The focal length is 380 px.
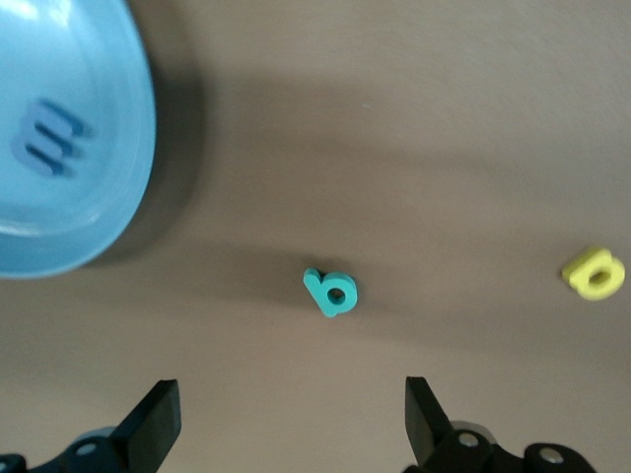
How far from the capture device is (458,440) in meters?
0.103

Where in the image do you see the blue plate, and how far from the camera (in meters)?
(118, 188), 0.202 meters

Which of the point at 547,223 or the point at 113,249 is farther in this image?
the point at 113,249

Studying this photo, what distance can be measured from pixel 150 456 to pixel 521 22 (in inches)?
8.76

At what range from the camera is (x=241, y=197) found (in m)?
0.209

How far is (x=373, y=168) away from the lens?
7.75 inches

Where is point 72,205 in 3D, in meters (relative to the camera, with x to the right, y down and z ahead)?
(-0.138, -0.020, 0.213)

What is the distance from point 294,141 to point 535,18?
12.0 cm

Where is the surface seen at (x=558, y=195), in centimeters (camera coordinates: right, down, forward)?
(12.3, -2.3, 19.5)

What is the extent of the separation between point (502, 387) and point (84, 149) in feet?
0.947

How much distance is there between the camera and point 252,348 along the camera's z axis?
0.827ft

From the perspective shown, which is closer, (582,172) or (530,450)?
(530,450)

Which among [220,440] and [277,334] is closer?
[277,334]

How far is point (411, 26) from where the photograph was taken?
16.9 cm

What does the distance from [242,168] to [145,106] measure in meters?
0.053

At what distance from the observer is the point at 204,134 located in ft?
0.642

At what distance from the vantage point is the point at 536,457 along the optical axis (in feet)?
0.311

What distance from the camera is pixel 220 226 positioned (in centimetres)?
21.7
